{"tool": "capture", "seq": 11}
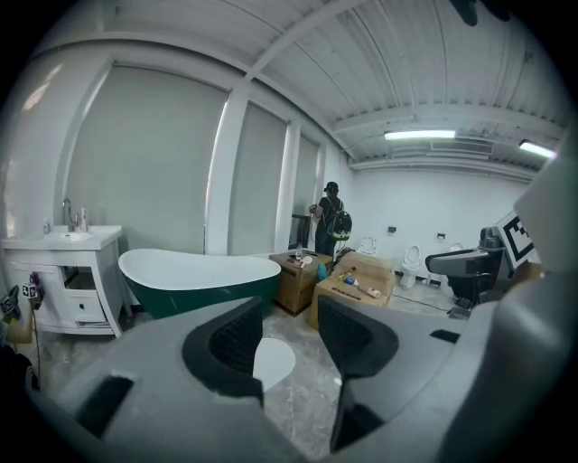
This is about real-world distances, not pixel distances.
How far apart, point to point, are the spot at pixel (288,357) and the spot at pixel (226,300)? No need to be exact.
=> 0.6m
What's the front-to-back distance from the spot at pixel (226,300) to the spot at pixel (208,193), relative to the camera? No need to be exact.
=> 0.5m
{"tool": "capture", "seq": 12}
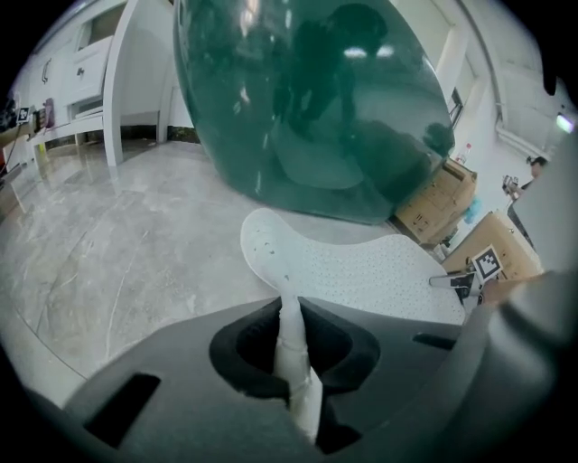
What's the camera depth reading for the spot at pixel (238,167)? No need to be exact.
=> 0.3m
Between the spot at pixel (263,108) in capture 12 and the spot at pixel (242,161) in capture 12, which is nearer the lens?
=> the spot at pixel (263,108) in capture 12
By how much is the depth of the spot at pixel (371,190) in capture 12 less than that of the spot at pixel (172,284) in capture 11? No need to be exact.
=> 0.5m
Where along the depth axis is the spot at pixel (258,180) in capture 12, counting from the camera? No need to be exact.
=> 0.3m
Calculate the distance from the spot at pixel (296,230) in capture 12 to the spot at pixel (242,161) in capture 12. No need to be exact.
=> 0.2m
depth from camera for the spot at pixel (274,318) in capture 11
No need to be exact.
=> 1.2m
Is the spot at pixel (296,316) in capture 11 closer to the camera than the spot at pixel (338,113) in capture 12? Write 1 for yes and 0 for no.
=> 0
